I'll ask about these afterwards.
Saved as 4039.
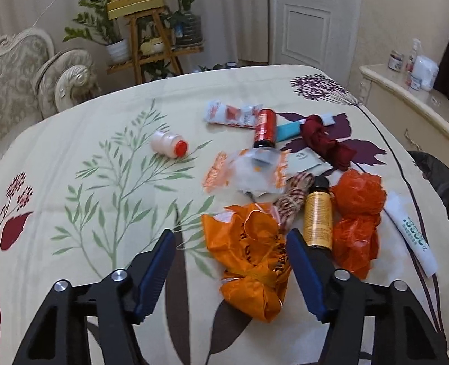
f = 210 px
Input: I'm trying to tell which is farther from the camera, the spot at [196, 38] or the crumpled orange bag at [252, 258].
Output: the spot at [196, 38]
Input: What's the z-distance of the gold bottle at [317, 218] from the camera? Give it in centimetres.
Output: 14.4 centimeters
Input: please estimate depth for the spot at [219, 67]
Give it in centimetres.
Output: 122.3 centimeters
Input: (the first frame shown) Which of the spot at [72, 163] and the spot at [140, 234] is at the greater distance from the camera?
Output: the spot at [72, 163]
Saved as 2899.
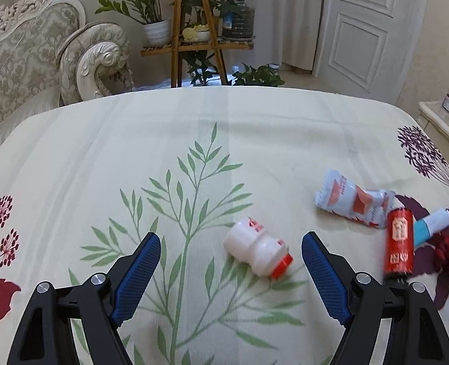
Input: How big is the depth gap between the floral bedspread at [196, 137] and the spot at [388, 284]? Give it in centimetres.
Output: 10.7 centimeters
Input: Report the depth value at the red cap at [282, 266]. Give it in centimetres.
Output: 11.0 centimeters
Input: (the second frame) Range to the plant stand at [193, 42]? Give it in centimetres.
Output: 88.7 centimeters
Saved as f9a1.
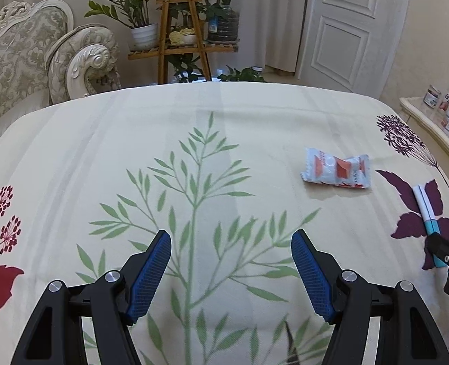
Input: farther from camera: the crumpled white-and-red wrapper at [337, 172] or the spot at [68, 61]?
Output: the spot at [68, 61]
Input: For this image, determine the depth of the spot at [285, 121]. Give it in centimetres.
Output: 23.0 centimeters
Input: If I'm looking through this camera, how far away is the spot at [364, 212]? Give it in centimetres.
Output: 15.2 centimeters
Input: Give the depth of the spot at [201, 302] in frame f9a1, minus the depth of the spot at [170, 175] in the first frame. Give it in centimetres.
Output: -9.9 centimeters
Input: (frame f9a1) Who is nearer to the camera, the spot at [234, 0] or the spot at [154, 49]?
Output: the spot at [154, 49]
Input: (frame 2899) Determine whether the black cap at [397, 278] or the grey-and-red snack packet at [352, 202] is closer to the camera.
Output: the black cap
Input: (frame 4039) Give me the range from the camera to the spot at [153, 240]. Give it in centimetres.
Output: 16.5 centimeters
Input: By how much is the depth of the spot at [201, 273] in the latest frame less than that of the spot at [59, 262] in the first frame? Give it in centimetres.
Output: 2.5 centimeters
